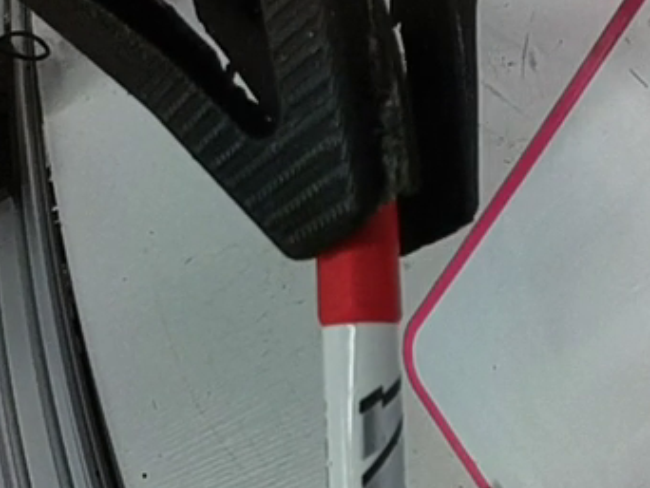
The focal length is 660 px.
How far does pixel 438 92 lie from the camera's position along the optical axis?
8.9cm

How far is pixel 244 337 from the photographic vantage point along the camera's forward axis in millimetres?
372

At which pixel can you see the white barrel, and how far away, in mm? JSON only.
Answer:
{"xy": [363, 437], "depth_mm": 77}

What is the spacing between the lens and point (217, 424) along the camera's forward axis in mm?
349

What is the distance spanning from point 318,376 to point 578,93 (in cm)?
20.9

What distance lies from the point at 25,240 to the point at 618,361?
0.398 m

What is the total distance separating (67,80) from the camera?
1.744 feet

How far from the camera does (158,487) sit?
0.339 m

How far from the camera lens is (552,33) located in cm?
43.4

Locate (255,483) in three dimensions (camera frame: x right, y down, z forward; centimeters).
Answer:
(-3.8, 12.5, 32.8)

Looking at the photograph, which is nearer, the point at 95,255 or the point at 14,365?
the point at 14,365

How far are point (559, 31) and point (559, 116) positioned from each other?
26.0cm

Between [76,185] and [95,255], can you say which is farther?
[76,185]

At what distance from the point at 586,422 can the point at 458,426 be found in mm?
68

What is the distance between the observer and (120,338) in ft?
1.282

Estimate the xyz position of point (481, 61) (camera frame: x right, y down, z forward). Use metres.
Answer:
(0.106, -0.127, 0.433)

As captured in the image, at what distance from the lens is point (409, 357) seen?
297 mm

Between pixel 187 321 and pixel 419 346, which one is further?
pixel 187 321
